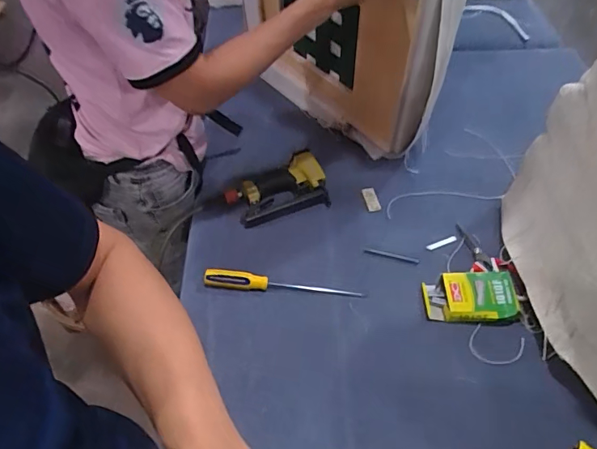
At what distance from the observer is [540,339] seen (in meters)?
0.766

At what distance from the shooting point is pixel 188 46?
636 mm

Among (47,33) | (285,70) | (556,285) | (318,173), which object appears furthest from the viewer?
(285,70)

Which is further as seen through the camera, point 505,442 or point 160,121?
point 160,121

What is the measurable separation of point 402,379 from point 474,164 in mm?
521

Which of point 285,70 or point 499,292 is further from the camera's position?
point 285,70

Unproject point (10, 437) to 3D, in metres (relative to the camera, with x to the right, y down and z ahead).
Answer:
(-0.167, 0.124, 0.259)

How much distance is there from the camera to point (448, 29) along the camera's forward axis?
2.380 ft

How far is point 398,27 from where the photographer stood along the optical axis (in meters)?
0.783

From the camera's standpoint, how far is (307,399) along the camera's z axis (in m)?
0.764

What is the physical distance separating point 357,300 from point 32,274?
22.72 inches

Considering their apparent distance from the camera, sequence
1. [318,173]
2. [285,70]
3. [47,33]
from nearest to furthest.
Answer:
[47,33] → [318,173] → [285,70]

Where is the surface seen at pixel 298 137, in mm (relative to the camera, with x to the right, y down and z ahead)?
(-2, -207, 1130)

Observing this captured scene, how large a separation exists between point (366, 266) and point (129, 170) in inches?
18.27

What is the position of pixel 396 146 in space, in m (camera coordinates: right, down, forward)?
(0.211, -0.167, 1.022)

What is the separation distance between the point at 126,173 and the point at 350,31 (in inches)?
19.00

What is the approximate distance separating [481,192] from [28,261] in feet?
3.000

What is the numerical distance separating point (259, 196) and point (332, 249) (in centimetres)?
19.2

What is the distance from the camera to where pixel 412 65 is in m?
0.854

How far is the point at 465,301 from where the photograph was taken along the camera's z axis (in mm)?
781

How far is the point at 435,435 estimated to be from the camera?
28.14 inches

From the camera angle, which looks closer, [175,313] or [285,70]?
[175,313]

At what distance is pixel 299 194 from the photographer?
3.198 feet
